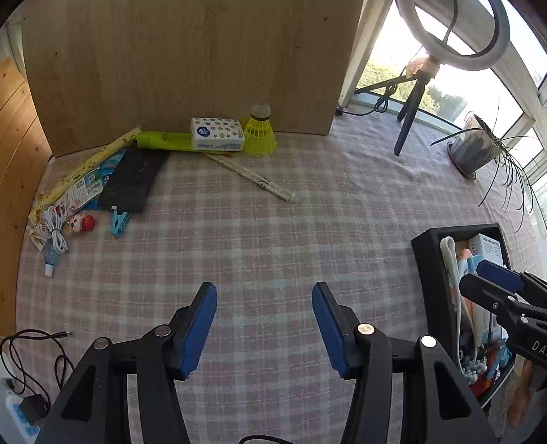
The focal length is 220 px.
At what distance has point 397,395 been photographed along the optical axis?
0.185 metres

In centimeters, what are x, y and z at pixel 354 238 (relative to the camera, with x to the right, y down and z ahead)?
(10.3, 2.1, 27.1)

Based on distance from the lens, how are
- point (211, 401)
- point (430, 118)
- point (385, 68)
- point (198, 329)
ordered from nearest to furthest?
point (198, 329) → point (211, 401) → point (385, 68) → point (430, 118)

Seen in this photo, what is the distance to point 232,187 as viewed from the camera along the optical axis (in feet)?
0.907

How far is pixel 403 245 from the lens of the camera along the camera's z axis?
0.919ft

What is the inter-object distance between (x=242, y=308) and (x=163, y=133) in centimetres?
25.2

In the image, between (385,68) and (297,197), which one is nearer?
(297,197)

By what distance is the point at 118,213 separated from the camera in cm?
22.4

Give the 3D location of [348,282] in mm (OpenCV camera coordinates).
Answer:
(89, 71, 245)

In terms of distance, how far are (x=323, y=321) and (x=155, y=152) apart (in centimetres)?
29.8

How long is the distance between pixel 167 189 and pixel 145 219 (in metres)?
0.049

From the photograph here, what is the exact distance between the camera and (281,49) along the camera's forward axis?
0.225 meters

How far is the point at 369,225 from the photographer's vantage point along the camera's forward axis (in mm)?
284

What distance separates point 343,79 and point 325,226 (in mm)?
219

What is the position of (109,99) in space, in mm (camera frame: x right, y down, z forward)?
(-238, -183, 222)

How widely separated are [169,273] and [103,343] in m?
0.166

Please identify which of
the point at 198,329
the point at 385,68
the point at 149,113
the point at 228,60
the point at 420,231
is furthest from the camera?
the point at 385,68

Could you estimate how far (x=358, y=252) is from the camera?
0.264 m

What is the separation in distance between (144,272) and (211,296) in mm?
155

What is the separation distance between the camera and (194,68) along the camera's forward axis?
227mm

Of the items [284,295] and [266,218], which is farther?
[266,218]

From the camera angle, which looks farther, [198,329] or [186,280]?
[186,280]

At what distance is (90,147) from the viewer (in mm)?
273
